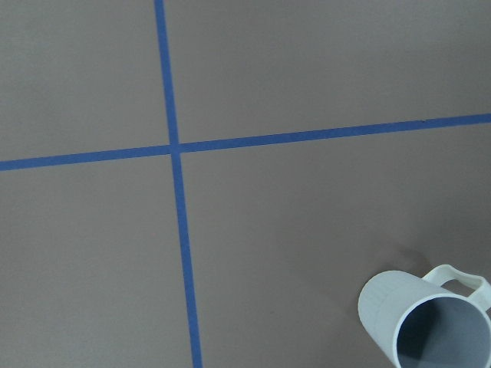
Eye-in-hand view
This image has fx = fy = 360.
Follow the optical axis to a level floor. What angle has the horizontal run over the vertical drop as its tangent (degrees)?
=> 1°.
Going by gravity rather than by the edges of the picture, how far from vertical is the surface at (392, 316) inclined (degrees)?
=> 3°.
